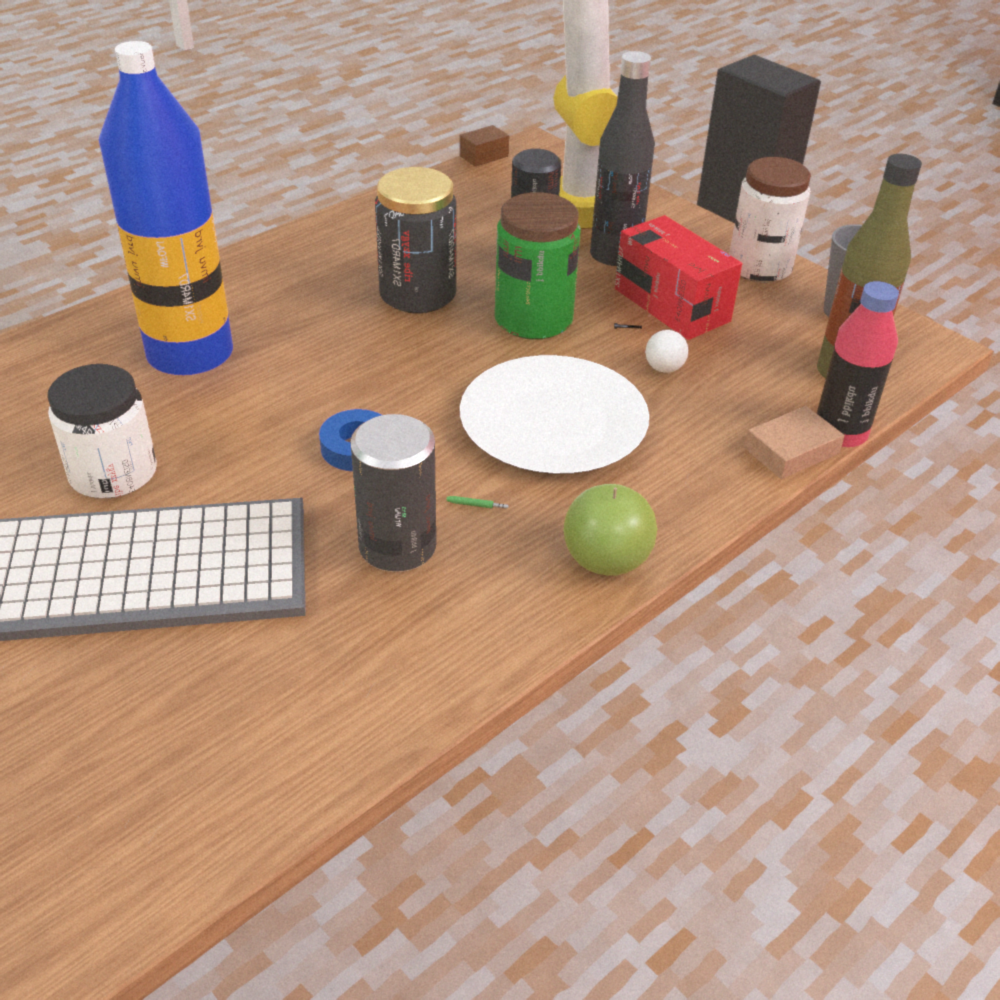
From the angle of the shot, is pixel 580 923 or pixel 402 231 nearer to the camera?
pixel 402 231

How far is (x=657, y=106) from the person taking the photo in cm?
357.4

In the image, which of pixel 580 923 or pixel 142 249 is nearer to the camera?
pixel 142 249

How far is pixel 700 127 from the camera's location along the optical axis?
3.47 meters

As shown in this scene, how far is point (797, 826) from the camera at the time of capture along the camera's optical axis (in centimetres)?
172.6

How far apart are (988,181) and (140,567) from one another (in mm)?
3009

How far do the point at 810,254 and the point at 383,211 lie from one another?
2005mm

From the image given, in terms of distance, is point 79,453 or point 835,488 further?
point 835,488

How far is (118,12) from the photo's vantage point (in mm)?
4023

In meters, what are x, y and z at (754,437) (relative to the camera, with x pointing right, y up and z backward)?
(0.237, 0.058, -1.084)

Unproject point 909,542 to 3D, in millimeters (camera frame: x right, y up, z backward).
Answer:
(768, -80, -2180)

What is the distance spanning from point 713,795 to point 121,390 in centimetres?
114.4

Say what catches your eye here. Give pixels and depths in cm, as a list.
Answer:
- jar [770,218]: 126.2 cm
- box [677,276]: 120.7 cm

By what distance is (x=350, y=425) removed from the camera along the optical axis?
109.0 centimetres

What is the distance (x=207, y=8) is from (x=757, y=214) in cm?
340.1

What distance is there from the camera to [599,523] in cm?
93.1

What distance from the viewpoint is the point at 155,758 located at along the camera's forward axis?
2.726 feet

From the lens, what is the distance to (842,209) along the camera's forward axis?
312.4 cm
